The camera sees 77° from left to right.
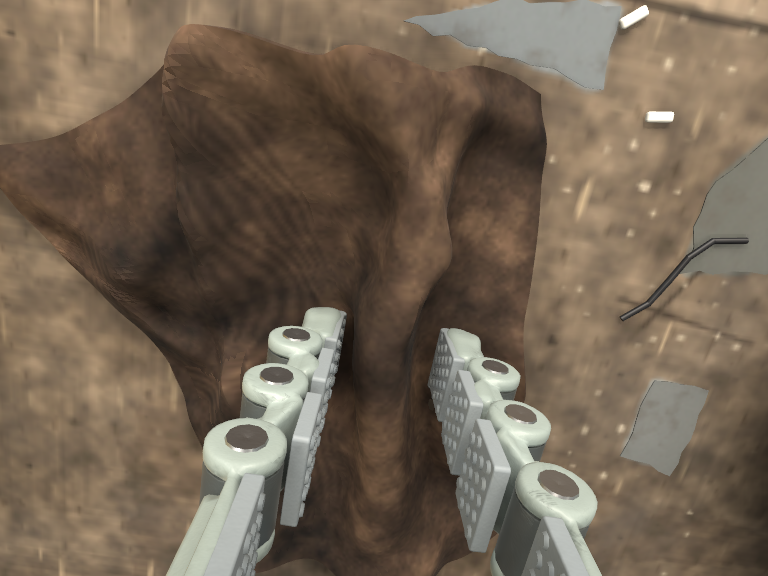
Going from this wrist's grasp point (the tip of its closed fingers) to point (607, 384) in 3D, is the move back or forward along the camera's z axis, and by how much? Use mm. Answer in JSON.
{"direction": "forward", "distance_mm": 25}

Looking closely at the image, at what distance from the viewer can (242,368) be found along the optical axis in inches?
6.10

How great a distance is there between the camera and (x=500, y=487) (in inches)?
3.81

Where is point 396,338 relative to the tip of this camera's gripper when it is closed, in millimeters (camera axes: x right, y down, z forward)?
(2, -13, -13)

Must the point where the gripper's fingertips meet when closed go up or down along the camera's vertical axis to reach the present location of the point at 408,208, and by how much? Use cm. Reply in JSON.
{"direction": "up", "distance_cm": 4.7}

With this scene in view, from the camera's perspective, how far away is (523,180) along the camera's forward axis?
149 mm

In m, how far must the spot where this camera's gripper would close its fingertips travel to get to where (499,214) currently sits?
0.061

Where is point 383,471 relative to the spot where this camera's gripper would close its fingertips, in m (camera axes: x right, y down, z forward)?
(-0.002, 0.031, 0.005)

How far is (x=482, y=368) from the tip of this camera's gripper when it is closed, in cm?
2.9

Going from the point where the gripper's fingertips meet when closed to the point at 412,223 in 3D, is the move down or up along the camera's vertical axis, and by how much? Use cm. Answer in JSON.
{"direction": "up", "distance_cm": 4.3}

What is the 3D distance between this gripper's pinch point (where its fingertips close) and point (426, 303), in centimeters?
2.7

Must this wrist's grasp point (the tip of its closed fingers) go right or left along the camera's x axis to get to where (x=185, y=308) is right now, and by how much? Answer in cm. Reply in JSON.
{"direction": "left", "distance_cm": 6.5}

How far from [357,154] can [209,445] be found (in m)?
0.082

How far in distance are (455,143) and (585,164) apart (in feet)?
0.158

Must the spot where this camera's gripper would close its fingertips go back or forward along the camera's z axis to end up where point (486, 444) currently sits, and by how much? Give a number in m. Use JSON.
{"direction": "back", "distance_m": 0.045}

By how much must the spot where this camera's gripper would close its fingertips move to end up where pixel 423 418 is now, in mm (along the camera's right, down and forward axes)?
(13, 21, 27)

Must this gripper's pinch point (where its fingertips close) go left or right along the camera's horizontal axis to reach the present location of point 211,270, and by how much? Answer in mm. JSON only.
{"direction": "left", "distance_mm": 52}

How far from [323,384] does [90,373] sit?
10.4cm

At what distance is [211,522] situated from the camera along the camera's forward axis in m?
0.071

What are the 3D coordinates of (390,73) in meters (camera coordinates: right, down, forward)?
(0.001, -0.048, 0.107)
